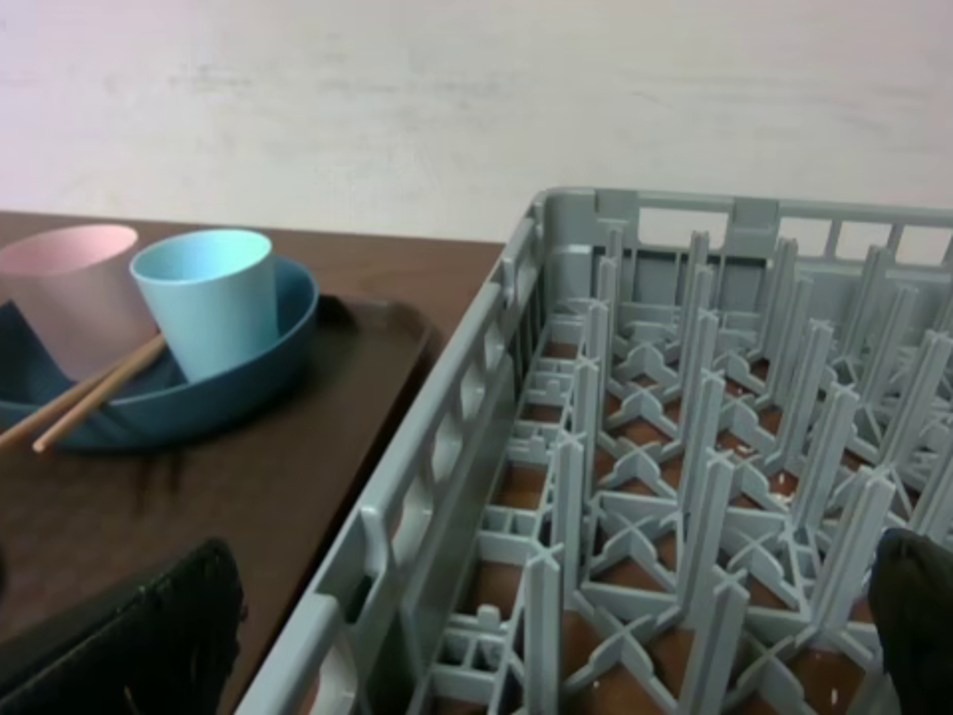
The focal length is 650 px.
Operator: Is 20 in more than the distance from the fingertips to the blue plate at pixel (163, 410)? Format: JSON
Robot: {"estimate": true}
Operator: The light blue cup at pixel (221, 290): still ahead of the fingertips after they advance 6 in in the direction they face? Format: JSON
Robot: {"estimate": true}
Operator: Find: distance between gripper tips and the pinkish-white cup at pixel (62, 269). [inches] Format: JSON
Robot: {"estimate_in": 17}
